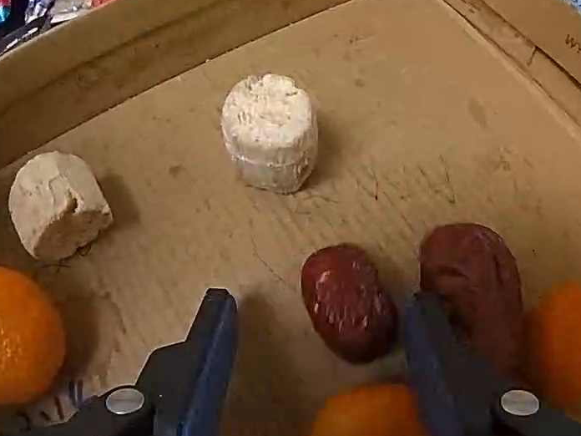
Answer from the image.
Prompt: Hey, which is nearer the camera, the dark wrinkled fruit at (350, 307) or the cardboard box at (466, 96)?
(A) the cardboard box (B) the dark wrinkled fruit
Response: B

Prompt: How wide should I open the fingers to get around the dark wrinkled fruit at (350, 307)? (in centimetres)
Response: 1.9 cm.

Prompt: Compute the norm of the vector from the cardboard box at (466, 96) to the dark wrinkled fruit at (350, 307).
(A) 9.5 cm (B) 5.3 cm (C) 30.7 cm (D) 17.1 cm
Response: A

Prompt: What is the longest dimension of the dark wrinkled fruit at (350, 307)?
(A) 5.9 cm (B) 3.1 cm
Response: B

